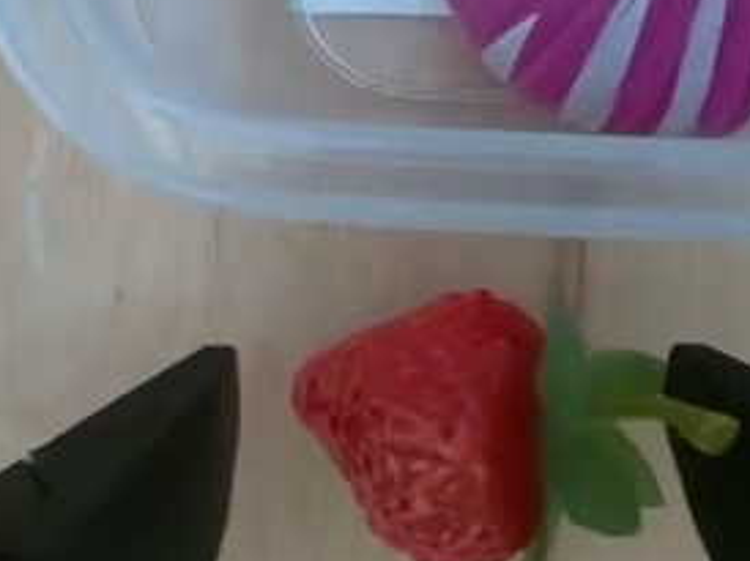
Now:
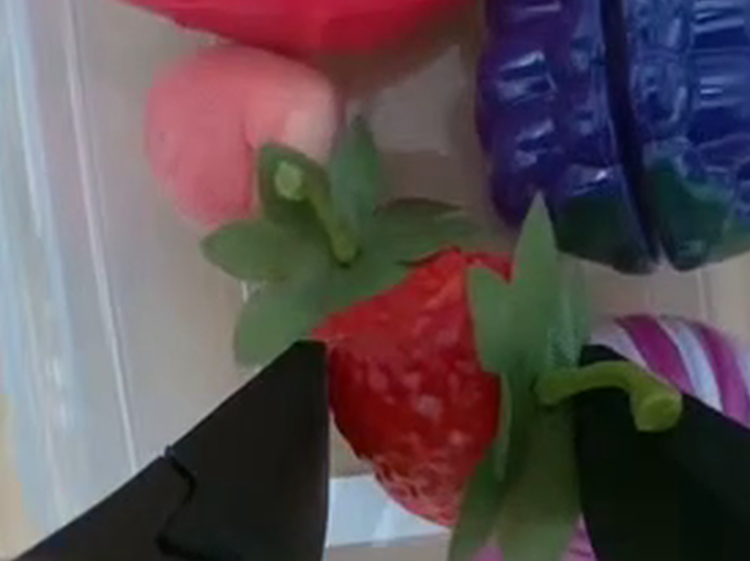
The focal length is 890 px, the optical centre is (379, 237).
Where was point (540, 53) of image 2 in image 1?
out of view
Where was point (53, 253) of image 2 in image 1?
out of view
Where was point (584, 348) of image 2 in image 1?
on the gripper
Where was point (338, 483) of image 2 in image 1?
out of view
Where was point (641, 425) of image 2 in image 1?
on the gripper
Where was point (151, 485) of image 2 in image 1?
on the gripper
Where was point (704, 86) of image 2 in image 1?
out of view
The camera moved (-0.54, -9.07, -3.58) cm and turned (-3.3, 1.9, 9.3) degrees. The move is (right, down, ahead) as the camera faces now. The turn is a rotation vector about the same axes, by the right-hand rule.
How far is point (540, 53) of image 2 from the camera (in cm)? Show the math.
In image 1: out of view, so can't triangulate
Depth by eye ≈ 11.8 cm
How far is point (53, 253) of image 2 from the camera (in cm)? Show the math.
In image 1: out of view, so can't triangulate
Depth by eye ≈ 15.9 cm
